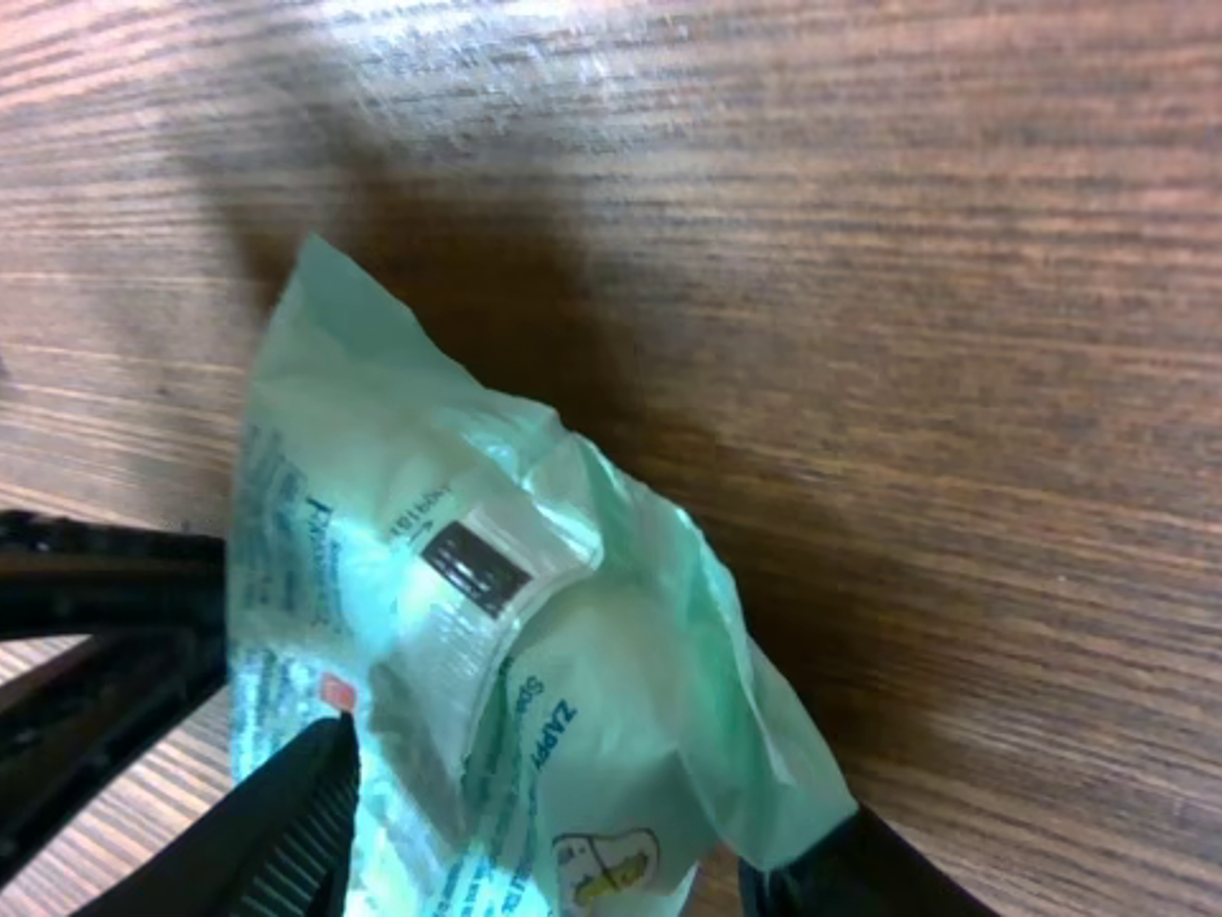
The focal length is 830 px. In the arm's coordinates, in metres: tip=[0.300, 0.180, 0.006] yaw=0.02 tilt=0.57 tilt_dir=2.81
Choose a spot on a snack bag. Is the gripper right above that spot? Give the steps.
Snack bag: pixel (487, 599)
Spot straight below the gripper: (542, 760)
Gap right in the image ~ 0.003 m
Gap up in the image ~ 0.026 m
Image right, in the arm's axes = (cos(yaw), sin(yaw)) = (cos(0.02), sin(0.02)) = (1.000, 0.020)
Image up, in the arm's axes = (-sin(yaw), cos(yaw)) = (-0.020, 1.000)
Move = gap right * image right + gap up * image up = 0.003 * (1.000, 0.020) + 0.026 * (-0.020, 1.000) = (0.002, 0.026) m
New position = tip + move = (0.300, 0.180) + (0.002, 0.026) = (0.302, 0.206) m
Length of the move = sqrt(0.002**2 + 0.026**2) = 0.026 m
Lined up (within 0.02 m)? 0.026 >= 0.02, so no
